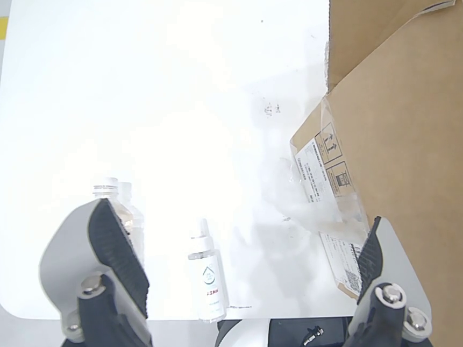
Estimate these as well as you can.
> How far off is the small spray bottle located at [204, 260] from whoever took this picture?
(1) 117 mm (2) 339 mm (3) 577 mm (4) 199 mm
(2) 339 mm
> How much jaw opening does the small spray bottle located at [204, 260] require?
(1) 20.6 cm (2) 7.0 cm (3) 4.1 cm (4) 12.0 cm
(3) 4.1 cm
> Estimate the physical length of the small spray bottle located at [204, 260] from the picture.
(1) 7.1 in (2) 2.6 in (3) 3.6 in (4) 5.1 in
(4) 5.1 in
